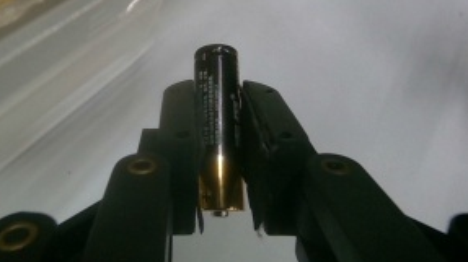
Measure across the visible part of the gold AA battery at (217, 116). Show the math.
True size ≈ 4.7 cm
Endpoints: (215, 44), (222, 215)
Apparent size = √((222 - 215)² + (215 - 44)²) = 171 px
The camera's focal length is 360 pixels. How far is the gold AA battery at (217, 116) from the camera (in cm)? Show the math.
Depth = focal length · true size / apparent size = 360 · 4.7 / 171 = 9.9 cm
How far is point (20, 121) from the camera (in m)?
0.190
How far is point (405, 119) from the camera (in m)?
0.267
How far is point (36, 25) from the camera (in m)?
0.102
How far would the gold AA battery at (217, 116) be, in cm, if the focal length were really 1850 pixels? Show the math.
Depth = focal length · true size / apparent size = 1850 · 4.7 / 171 = 50.8 cm
